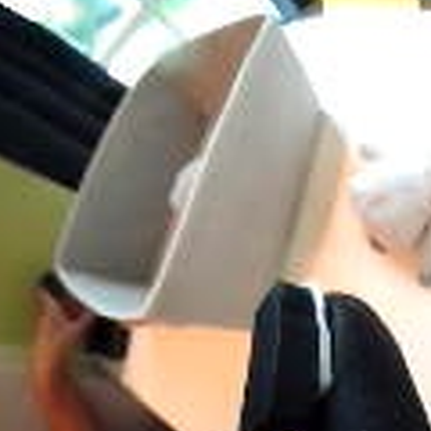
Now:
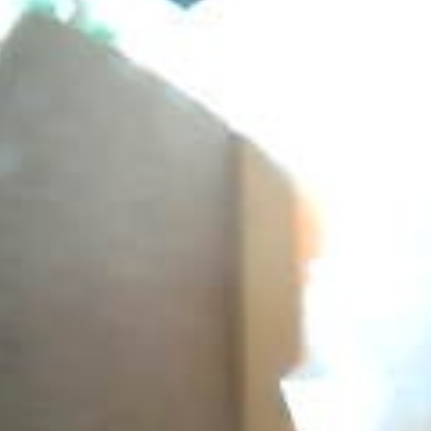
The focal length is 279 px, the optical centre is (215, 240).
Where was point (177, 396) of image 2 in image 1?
[275, 185]
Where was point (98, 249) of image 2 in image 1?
[273, 114]
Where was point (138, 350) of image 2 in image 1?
[272, 155]
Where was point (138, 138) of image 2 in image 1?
[289, 87]
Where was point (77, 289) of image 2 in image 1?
[266, 121]
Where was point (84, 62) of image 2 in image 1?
[281, 51]
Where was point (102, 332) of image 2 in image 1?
[267, 140]
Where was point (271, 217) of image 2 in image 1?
[319, 146]
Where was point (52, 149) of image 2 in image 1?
[270, 75]
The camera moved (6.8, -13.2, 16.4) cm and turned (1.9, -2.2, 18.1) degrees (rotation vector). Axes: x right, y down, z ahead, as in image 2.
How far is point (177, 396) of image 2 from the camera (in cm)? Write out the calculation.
Same point in image 1: (275, 185)
Lens distortion: too large to triangulate
Depth: about 11.0 cm
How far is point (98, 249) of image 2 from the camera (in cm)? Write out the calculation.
Same point in image 1: (273, 114)
Lens distortion: too large to triangulate
Depth: about 9.5 cm
